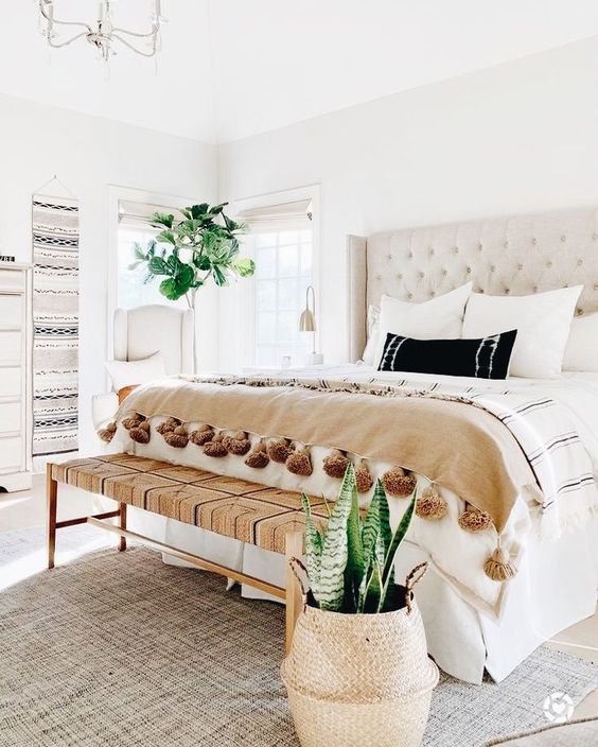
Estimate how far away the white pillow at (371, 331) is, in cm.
453.9
